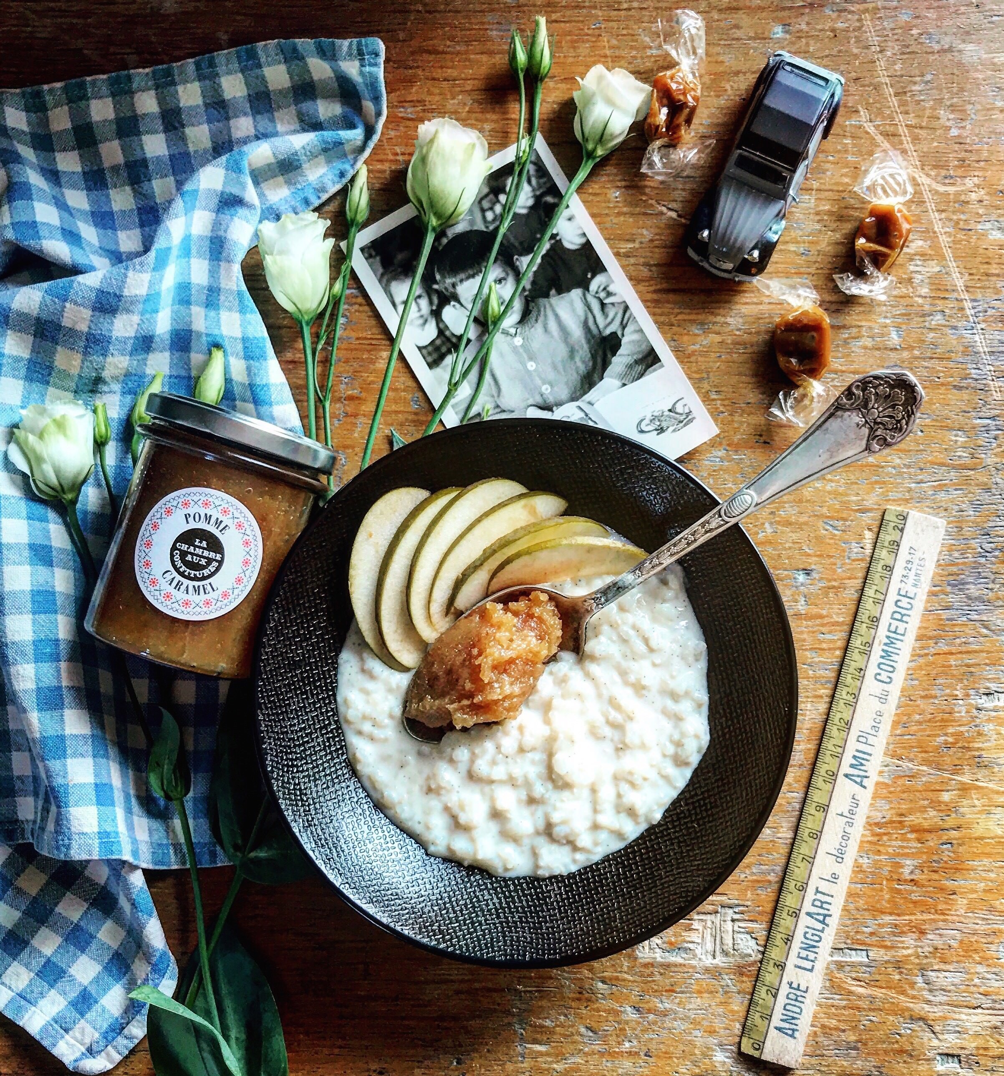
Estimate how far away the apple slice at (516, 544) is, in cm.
49.6
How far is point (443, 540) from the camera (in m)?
0.496
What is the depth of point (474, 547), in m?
0.498
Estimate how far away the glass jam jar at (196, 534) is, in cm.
47.7
